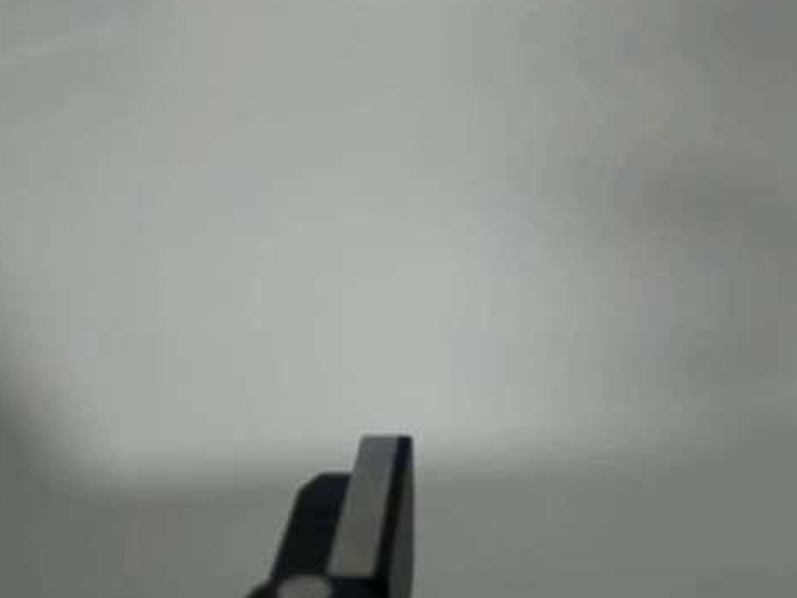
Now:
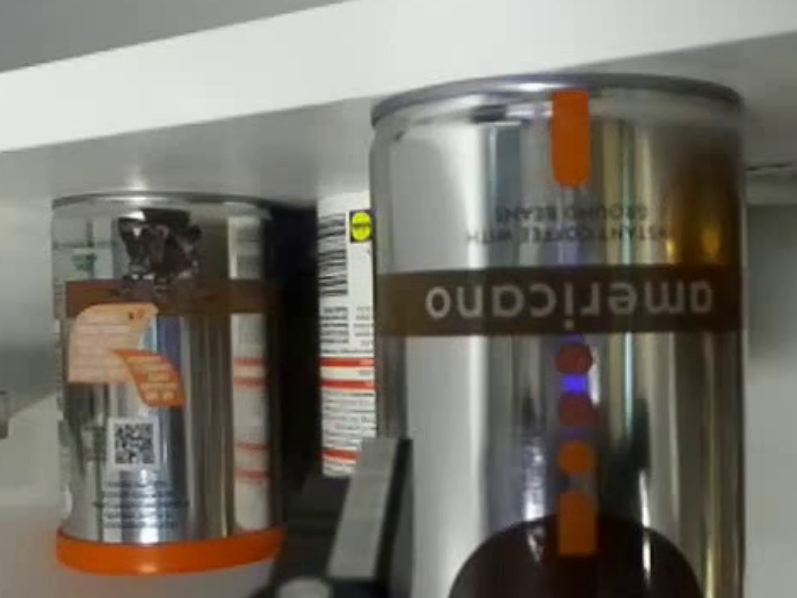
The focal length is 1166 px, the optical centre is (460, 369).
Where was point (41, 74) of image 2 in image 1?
out of view
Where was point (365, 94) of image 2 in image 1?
out of view
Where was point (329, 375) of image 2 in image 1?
out of view
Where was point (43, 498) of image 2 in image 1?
out of view
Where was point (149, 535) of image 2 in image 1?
out of view
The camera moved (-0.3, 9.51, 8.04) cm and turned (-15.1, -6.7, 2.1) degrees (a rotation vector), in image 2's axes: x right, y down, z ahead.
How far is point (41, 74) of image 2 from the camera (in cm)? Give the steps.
Same point in image 1: out of view, so can't triangulate
Depth by eye ≈ 25.7 cm
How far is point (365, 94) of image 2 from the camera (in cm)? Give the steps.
Same point in image 1: out of view, so can't triangulate
Depth by eye ≈ 21.2 cm
